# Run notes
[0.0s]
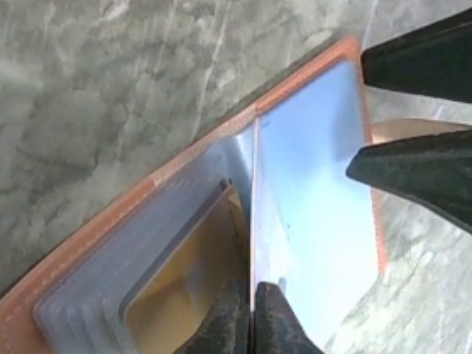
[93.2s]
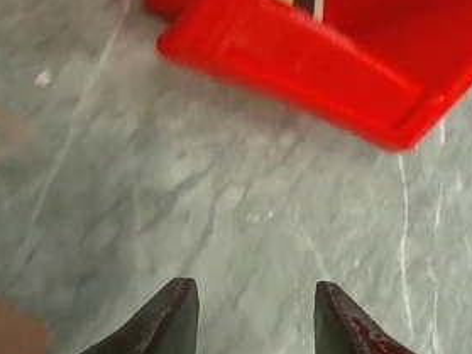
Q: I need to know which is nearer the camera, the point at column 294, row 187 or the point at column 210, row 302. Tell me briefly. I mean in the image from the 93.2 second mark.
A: The point at column 210, row 302, it seems.
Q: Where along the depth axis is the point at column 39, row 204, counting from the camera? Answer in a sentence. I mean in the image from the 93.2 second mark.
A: The point at column 39, row 204 sits about 0.178 meters away.
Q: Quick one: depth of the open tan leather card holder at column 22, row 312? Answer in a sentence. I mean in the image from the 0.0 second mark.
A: Its depth is about 0.145 meters.
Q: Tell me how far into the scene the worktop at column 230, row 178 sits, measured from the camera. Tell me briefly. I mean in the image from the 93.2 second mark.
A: Roughly 0.229 meters from the viewpoint.
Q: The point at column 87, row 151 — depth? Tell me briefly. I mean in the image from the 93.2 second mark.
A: Approximately 0.190 meters.
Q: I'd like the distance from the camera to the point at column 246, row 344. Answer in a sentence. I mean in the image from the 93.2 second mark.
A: It's roughly 0.225 meters from the lens.
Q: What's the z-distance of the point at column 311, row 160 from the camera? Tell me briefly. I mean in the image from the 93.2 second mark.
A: Looks like 0.263 meters.
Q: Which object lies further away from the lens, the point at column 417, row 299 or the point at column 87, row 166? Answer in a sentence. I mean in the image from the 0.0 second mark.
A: The more distant is the point at column 417, row 299.
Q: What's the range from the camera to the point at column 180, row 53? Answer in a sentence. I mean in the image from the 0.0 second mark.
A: I'd say 0.177 meters.
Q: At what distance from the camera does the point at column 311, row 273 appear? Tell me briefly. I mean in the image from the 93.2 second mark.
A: About 0.255 meters.
